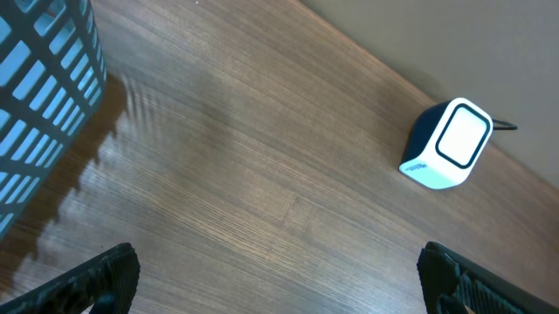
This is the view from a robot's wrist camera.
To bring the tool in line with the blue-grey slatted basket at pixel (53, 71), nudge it left.
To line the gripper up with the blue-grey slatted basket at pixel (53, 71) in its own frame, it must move 1.6in up.
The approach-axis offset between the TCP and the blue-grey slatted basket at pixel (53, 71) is 5.4in.
